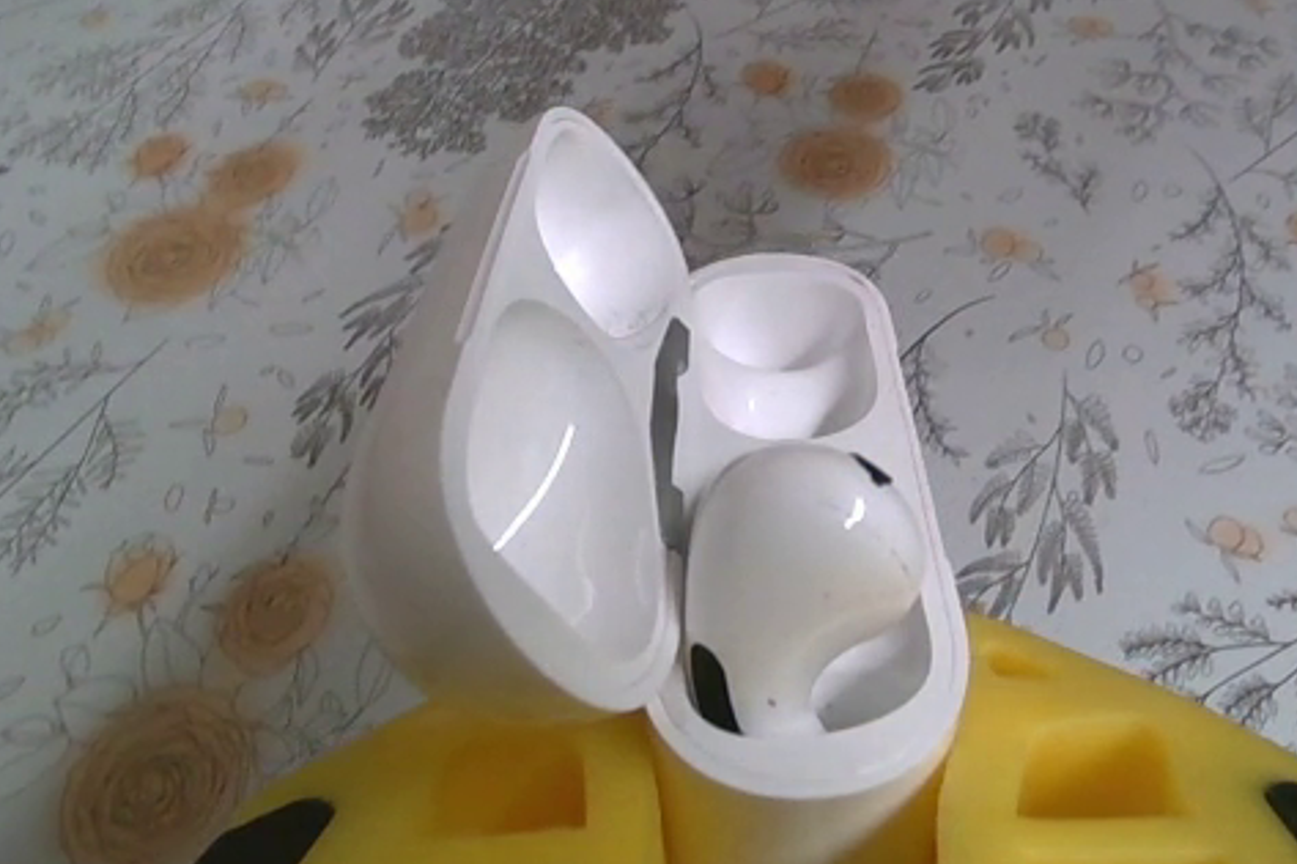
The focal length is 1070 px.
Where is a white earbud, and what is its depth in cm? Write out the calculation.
Pixel: (807, 552)
Endpoints: (686, 589), (919, 589)
Apparent size = 919 − 686 = 233 px
Real size ≈ 1.5 cm
Distance from the camera = focal length × real size ÷ apparent size = 1070 × 1.5 ÷ 233 = 6.9 cm
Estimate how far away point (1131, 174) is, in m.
0.373
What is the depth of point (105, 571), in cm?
26.5
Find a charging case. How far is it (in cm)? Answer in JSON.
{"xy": [577, 382], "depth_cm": 7.4}
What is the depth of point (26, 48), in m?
0.424
